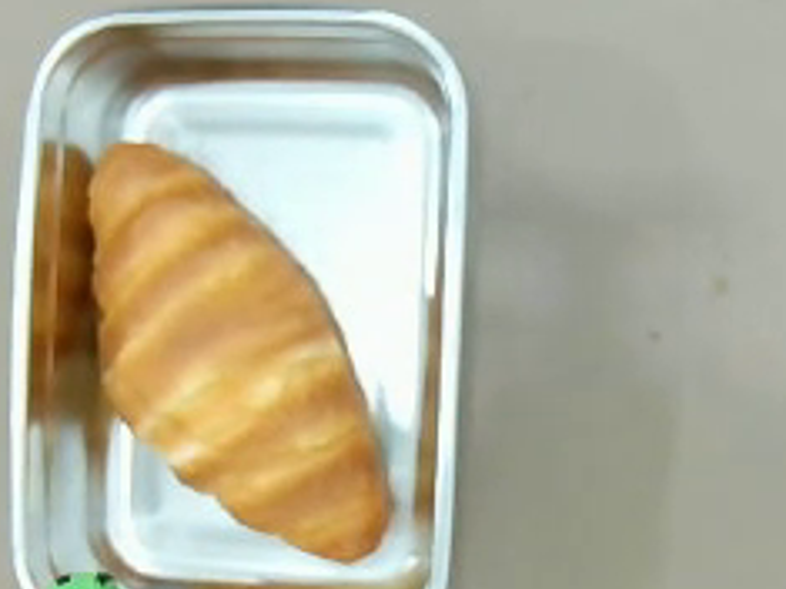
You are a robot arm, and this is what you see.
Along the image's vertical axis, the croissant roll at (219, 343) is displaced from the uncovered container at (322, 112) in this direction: down.
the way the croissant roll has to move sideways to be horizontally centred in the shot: right.
